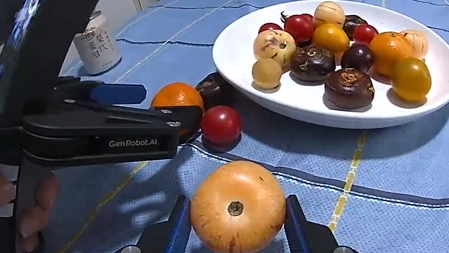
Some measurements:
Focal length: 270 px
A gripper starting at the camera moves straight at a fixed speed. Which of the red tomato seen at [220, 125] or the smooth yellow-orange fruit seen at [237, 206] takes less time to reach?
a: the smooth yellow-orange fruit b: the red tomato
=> a
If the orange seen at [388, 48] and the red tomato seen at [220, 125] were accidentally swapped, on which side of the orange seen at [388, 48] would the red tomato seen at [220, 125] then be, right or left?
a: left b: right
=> b
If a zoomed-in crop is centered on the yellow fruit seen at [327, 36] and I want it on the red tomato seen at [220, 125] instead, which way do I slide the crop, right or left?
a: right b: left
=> b
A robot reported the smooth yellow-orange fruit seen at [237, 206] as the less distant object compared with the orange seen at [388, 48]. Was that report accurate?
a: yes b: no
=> a
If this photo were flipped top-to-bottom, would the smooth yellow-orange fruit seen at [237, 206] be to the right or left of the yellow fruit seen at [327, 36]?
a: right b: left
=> b
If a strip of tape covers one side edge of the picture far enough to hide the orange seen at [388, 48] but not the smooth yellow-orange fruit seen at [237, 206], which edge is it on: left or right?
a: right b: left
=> a
